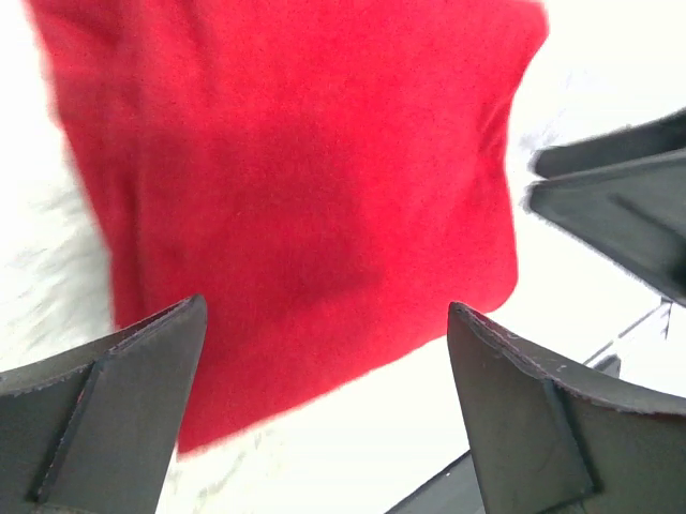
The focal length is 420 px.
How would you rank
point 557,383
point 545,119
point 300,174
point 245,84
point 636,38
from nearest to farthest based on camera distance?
point 557,383 → point 245,84 → point 300,174 → point 545,119 → point 636,38

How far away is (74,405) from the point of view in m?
0.077

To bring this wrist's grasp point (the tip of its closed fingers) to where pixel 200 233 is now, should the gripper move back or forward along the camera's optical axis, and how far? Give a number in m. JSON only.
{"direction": "forward", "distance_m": 0.030}

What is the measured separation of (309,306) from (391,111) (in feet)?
0.369

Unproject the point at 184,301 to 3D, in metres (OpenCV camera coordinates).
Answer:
(-0.053, 0.014, 0.141)

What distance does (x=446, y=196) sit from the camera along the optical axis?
26.4 centimetres

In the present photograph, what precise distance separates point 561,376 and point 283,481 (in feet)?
0.711

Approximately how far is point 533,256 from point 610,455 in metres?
0.340

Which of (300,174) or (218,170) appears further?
(300,174)

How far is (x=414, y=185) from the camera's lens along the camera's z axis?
0.246 metres

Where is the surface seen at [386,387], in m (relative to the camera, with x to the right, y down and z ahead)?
(0.031, 0.088, 0.288)

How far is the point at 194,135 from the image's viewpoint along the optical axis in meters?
0.169

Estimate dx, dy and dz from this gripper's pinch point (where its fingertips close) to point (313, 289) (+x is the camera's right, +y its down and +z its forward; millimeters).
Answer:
(-8, -2, 67)

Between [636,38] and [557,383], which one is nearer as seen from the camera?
[557,383]

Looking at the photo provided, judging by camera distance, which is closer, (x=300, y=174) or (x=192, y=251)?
(x=192, y=251)

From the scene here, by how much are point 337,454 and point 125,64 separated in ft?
0.804

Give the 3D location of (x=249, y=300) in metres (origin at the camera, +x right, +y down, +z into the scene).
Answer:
(-0.043, 0.019, 0.197)

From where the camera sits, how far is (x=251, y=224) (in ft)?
0.630

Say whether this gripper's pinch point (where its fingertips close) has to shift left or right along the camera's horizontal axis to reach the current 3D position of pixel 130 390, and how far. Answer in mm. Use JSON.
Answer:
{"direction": "left", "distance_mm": 43}

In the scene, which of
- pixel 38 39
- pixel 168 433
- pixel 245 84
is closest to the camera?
pixel 168 433

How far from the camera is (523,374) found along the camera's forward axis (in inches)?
3.35

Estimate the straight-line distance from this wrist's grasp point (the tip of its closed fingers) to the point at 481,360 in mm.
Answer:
59

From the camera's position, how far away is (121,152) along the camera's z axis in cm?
16.0

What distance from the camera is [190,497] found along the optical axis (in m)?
0.215

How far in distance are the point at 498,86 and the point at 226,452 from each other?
27.3 centimetres

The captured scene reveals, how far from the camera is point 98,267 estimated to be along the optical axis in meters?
0.170

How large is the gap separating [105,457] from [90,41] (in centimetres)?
14.1
